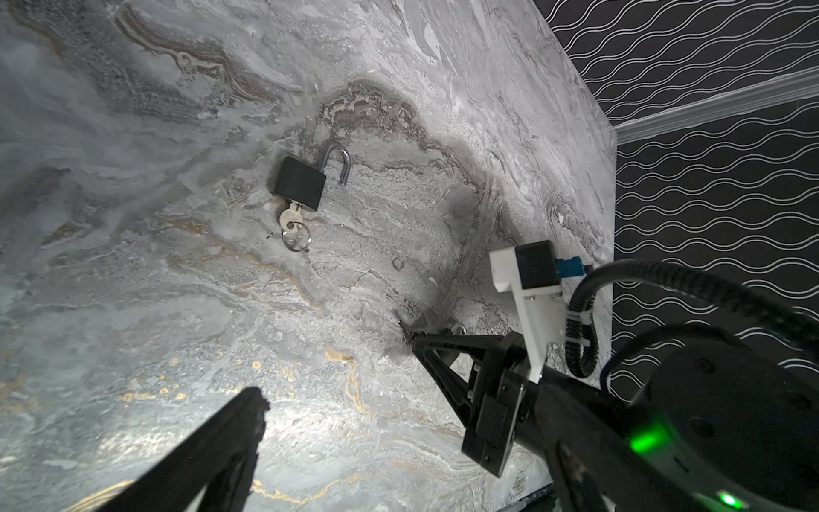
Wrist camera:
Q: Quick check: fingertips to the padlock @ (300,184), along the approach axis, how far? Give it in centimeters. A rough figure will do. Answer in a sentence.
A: Along the gripper's pointing direction, the padlock @ (300,184) lies ahead of the fingertips by 14 centimeters.
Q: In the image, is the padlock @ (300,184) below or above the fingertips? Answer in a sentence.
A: In the image, the padlock @ (300,184) is above the fingertips.
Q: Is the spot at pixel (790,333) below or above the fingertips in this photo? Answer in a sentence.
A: The spot at pixel (790,333) appears above the fingertips in the photo.
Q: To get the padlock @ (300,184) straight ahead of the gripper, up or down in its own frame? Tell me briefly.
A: The gripper should go up.
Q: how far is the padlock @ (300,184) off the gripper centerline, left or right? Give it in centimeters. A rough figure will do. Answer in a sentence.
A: The arm's lateral step to align the jaws with the padlock @ (300,184) is 7 centimeters to the left.
